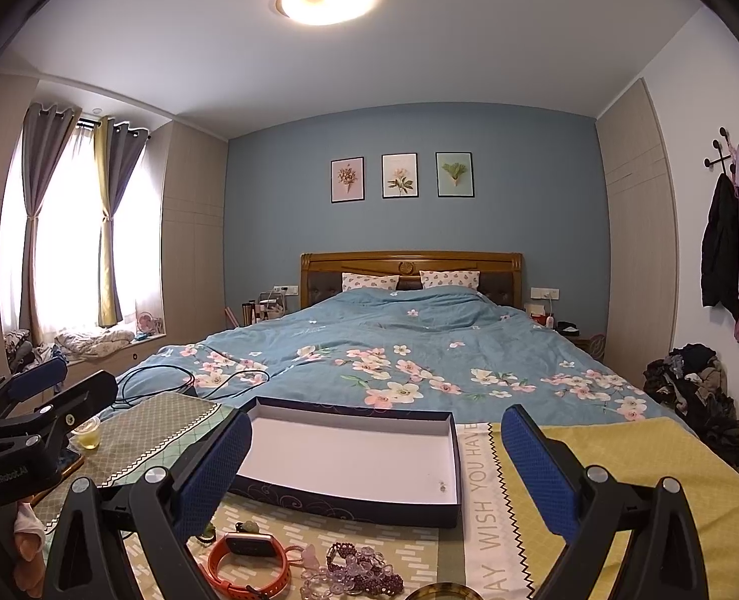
Q1. quick check: the surface at (430, 207) or the surface at (237, 313) closer to cam?
A1. The closer one is the surface at (430, 207).

Q2. quick check: the surface at (249, 281) or the surface at (455, 452) closer to cam?
A2. The closer one is the surface at (455, 452).

Q3. quick check: the surface at (621, 425) or the surface at (298, 198) closer to cam?
A3. The closer one is the surface at (621, 425).

Q4. Find the distance between the surface at (425, 169) and the camera. Use cm. Round it.
A4. It's roughly 236 cm from the lens.

Q5. For the log: distance between the surface at (249, 281) and the surface at (237, 313) in cm? Round it.
A5. The distance is about 37 cm.

